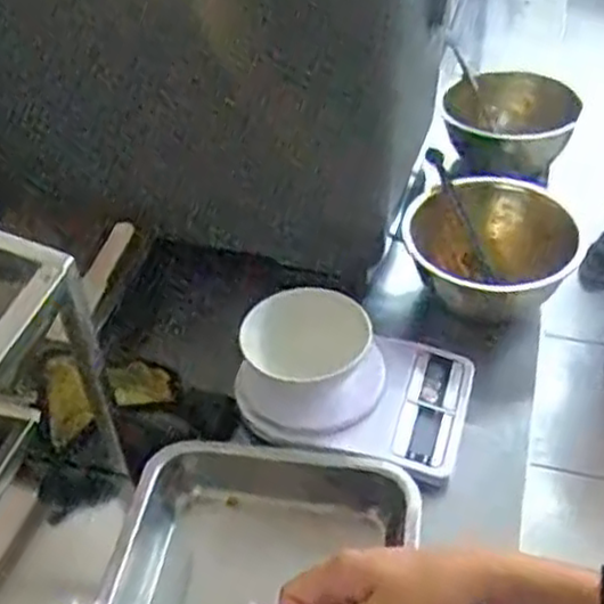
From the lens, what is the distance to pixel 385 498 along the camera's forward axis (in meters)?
0.622

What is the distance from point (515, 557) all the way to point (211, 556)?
28.6 cm

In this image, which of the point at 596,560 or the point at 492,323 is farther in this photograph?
the point at 596,560

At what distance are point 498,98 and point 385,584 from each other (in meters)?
0.752

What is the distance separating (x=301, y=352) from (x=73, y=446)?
0.198m

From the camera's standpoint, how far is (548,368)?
2.007 meters

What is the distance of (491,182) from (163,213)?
330mm

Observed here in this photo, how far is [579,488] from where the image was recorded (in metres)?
1.651

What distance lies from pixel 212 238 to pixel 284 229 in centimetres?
7.7

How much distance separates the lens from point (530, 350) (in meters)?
0.772

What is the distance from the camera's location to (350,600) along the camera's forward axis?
448mm

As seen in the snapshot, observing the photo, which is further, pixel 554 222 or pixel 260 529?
pixel 554 222

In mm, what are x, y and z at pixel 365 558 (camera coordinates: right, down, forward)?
(35, 144, 452)

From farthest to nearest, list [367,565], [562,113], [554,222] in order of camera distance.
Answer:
[562,113]
[554,222]
[367,565]

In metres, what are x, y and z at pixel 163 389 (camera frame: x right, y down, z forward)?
(-0.122, 0.077, 0.722)

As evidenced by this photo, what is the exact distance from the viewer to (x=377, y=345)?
73.0 cm

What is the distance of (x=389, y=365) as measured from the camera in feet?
2.364

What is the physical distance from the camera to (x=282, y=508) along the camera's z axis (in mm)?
635

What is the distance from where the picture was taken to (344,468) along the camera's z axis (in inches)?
24.50

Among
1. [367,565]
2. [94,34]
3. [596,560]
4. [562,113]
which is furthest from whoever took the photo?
[596,560]

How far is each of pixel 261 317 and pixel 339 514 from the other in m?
0.170

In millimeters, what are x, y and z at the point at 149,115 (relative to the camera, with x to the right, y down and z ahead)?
(-145, -178, 795)

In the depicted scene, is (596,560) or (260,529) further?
(596,560)
